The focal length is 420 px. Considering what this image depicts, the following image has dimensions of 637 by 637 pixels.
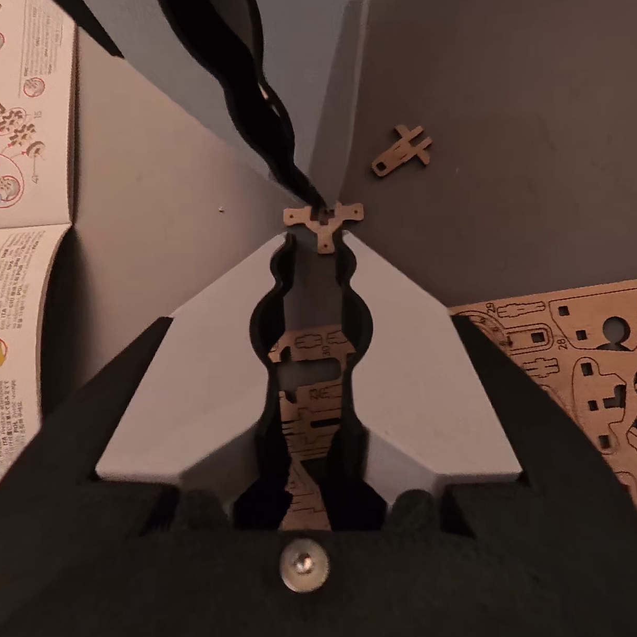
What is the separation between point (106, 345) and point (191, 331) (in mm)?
79

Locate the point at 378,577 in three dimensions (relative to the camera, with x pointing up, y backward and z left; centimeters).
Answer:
(-3.0, -5.3, -0.7)

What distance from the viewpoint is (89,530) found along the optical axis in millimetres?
61

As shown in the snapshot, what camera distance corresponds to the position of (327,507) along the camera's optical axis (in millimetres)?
148

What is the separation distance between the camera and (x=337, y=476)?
148mm

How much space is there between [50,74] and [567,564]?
213 mm

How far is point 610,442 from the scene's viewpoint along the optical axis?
146 millimetres

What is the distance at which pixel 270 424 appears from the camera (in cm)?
7.5

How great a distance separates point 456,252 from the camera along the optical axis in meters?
0.15

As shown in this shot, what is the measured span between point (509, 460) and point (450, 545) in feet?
0.07

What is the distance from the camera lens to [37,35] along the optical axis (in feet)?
0.52

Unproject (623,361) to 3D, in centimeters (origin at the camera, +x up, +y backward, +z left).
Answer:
(-1.4, -14.6, -10.4)

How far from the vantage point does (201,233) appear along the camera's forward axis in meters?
0.15

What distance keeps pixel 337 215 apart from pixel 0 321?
11.9 cm

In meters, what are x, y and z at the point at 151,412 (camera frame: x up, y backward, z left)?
(-0.016, -0.076, 0.029)

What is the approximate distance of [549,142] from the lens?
15.1 cm
